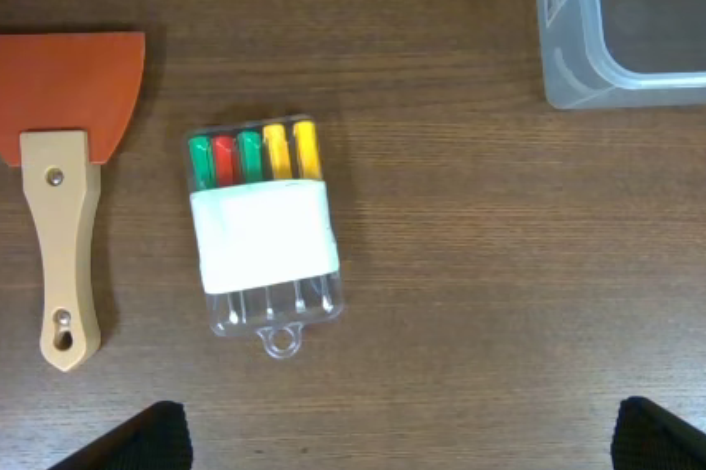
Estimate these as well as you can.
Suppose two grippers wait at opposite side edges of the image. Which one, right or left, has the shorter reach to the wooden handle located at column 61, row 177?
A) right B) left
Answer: B
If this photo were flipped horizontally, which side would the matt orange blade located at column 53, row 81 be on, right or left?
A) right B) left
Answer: A
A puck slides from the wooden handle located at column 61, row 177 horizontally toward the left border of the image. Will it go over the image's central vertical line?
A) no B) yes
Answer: A
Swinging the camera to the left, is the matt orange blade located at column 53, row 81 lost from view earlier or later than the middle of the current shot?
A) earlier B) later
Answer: B
